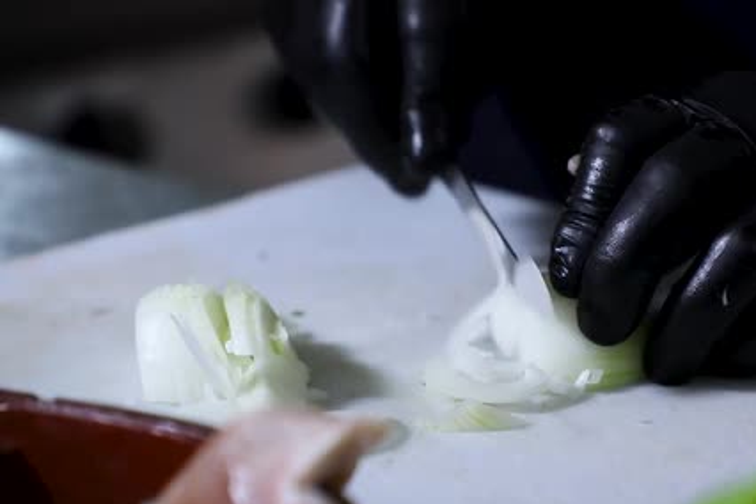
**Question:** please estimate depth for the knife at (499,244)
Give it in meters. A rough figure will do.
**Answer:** 0.82 m

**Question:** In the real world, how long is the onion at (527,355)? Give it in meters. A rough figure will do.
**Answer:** 0.08 m

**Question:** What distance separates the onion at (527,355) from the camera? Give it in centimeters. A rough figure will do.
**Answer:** 78 cm

